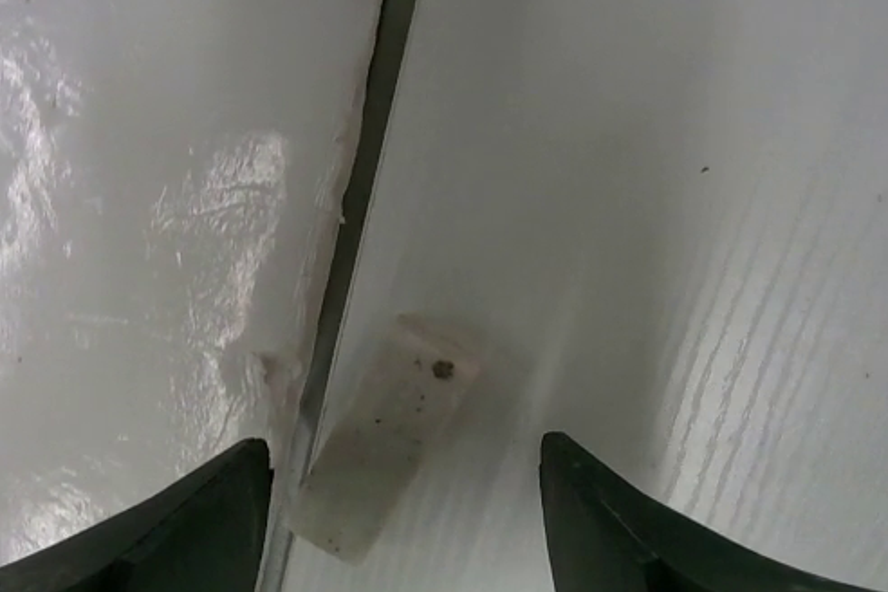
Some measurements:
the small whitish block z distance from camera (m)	0.15
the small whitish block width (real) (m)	0.02
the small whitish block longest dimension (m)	0.06
